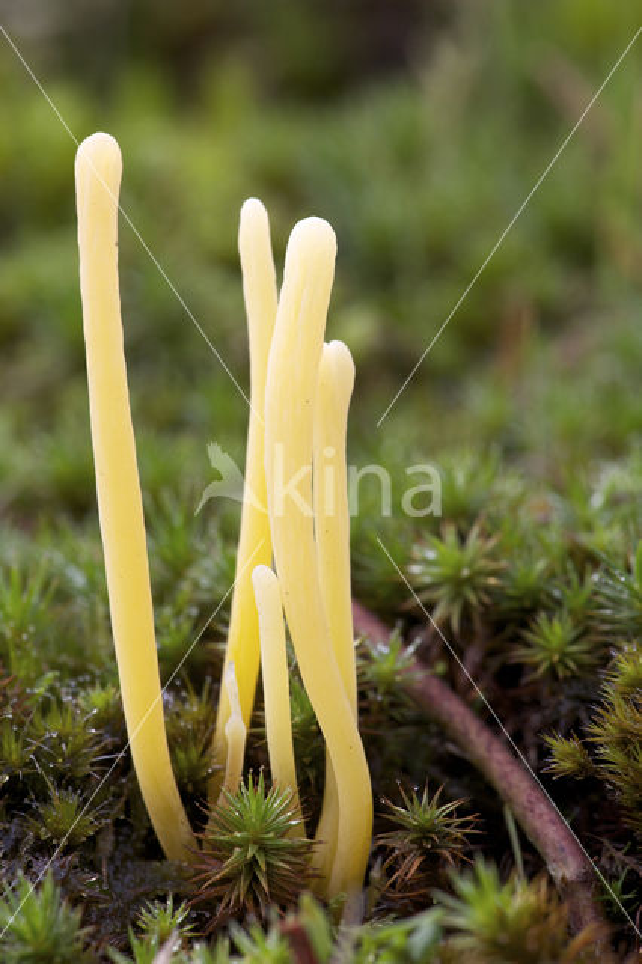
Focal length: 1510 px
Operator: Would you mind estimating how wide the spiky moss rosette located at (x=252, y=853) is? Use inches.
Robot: 0.5 inches
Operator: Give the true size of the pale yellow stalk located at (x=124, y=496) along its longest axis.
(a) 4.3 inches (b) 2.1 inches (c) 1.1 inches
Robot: b
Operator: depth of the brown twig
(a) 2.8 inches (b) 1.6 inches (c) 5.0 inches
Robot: c
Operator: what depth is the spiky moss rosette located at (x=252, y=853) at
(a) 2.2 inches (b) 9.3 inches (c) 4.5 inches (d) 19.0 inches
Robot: c
